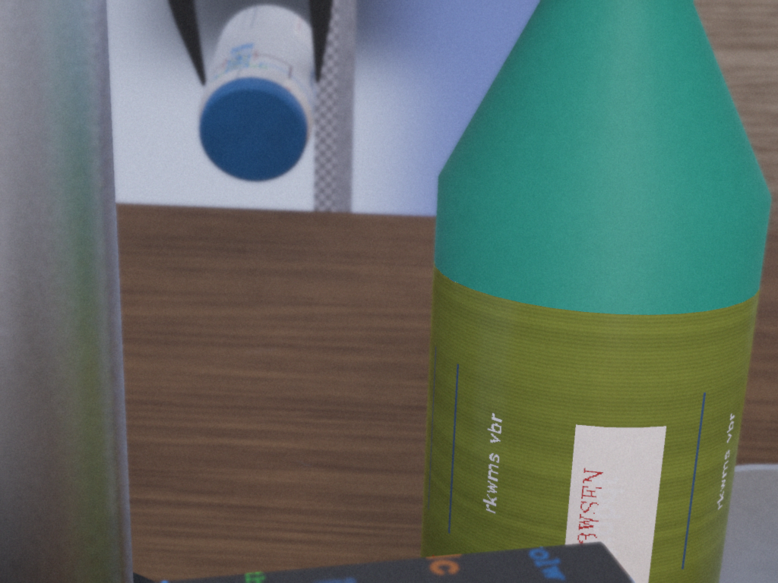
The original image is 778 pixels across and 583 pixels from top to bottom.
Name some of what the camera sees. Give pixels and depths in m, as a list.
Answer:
- jar (259,96): 0.575 m

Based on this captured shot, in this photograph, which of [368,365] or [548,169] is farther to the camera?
[368,365]

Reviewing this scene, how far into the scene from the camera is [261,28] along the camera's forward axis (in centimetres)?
63.7

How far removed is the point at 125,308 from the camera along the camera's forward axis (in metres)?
0.473

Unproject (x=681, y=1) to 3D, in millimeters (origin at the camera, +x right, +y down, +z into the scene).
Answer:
(48, -48, 166)

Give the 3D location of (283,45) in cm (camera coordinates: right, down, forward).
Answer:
(-6.6, -15.2, 62.3)

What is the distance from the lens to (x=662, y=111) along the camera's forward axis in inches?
6.28

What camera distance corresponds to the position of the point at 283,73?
1.945 feet

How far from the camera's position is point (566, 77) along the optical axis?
0.163 metres

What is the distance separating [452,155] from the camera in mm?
182

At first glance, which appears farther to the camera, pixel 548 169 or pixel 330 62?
pixel 330 62

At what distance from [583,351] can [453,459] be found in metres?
0.035

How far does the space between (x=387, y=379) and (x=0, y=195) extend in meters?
0.276

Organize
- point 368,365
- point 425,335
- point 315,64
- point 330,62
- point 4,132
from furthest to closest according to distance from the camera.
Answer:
point 330,62, point 315,64, point 425,335, point 368,365, point 4,132

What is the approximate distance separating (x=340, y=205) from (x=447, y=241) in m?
1.505

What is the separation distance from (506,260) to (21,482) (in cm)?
8.1

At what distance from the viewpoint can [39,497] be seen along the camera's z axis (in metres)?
0.142

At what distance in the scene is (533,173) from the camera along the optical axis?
0.161 meters
